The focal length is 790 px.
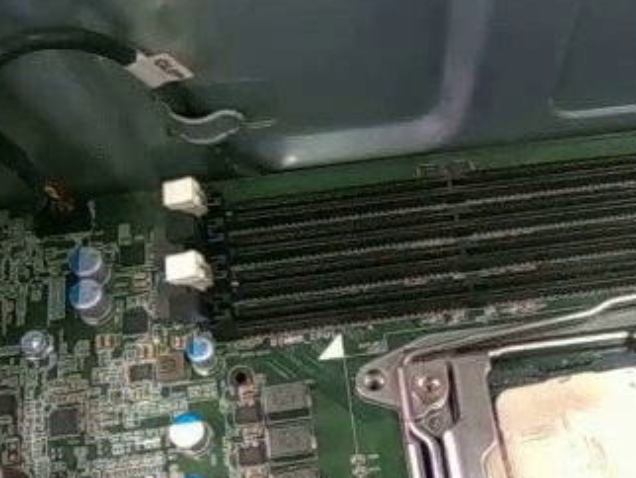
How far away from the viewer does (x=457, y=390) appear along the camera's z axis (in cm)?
18.2

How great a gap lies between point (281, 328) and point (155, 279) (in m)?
0.037

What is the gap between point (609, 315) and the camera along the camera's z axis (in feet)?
0.633

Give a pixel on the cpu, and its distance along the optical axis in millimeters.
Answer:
[595, 469], 171 millimeters

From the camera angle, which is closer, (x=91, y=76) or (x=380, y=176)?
(x=91, y=76)

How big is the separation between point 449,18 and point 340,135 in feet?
0.161

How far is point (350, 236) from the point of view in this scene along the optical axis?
207mm

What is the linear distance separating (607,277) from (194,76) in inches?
4.49

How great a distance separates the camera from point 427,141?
0.720 feet

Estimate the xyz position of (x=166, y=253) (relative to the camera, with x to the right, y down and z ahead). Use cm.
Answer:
(-3.9, 0.4, 21.2)

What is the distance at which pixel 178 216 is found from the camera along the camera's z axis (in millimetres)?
198

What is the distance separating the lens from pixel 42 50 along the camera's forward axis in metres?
0.173

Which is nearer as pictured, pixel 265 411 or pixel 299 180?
pixel 265 411

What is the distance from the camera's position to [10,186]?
0.215m

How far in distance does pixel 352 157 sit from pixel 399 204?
0.021 metres

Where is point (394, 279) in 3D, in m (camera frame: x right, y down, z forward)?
(0.020, 0.011, 0.205)

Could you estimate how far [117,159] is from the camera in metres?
0.211

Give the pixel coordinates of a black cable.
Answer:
(64, 40)
